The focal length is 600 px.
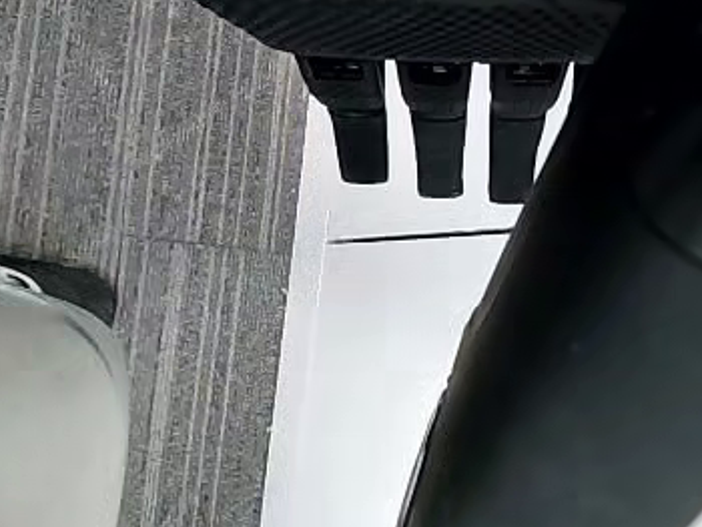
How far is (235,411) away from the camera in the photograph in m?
0.66

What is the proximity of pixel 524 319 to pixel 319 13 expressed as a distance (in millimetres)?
47

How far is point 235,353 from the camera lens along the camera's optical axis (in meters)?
0.66

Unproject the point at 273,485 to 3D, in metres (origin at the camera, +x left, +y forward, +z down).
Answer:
(0.072, 0.631, 0.220)

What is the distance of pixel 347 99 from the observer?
0.445 feet

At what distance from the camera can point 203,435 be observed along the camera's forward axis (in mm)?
645

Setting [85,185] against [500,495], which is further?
[85,185]

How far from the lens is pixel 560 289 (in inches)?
2.02

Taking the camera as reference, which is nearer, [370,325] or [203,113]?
[370,325]

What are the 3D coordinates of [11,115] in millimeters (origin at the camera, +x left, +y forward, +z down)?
(288, 586, -131)

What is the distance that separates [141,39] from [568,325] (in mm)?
646

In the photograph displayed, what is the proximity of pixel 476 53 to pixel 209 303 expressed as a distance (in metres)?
0.59

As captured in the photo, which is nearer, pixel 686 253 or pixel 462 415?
pixel 686 253

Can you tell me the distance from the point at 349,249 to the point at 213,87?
0.24 metres

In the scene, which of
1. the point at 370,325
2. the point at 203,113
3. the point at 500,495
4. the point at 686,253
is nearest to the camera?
the point at 686,253

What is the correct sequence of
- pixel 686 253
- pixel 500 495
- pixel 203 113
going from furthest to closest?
pixel 203 113
pixel 500 495
pixel 686 253

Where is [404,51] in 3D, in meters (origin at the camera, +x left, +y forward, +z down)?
(-0.008, 0.086, -0.031)

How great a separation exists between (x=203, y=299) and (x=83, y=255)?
0.362 ft

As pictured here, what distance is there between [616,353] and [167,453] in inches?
25.17

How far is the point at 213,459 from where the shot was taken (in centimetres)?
64.9

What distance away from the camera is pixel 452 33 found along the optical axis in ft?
0.25

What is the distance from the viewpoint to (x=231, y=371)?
653 mm

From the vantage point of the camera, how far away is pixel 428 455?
0.08 metres
